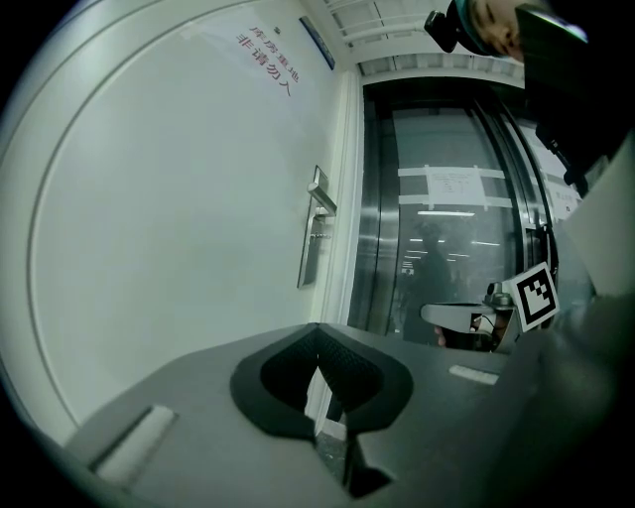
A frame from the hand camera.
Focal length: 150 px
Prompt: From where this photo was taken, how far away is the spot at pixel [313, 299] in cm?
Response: Looking through the camera, the spot at pixel [313, 299] is about 41.7cm away.

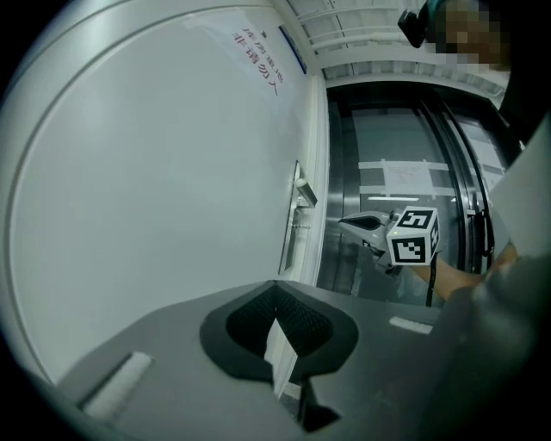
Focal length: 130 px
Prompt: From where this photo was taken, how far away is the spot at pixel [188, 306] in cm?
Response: Looking through the camera, the spot at pixel [188, 306] is about 6.1cm away.

